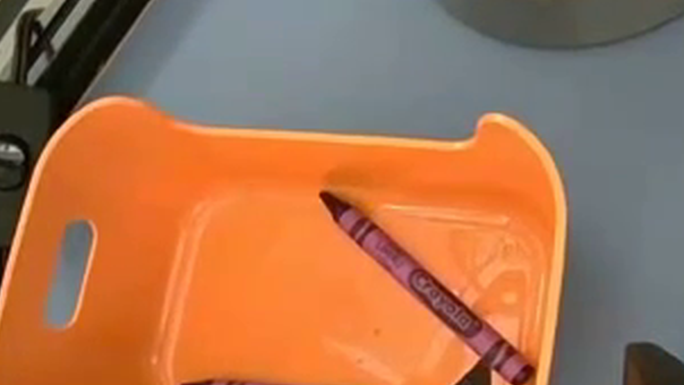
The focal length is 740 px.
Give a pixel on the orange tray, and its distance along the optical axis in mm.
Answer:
(103, 315), 247 mm

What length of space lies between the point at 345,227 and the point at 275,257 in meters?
0.030

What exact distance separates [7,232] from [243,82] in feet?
0.322

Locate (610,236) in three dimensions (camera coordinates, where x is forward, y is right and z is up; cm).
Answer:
(21.4, 8.2, -1.3)

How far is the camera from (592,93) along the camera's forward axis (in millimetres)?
229

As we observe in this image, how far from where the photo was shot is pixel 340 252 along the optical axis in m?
0.247

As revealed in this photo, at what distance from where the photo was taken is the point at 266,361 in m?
0.247

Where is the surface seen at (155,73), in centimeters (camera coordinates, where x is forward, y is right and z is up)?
(30.7, -7.0, 4.5)

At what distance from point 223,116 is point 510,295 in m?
0.130

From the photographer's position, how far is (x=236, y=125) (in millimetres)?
284

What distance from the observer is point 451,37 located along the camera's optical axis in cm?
25.7

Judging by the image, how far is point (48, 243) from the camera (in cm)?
23.2

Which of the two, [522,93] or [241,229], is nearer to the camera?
[522,93]

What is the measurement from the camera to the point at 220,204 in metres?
0.269

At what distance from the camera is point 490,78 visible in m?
0.246

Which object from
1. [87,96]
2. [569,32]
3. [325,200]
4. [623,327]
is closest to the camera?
[623,327]

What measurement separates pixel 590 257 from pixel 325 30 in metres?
0.130

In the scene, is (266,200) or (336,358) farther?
(266,200)
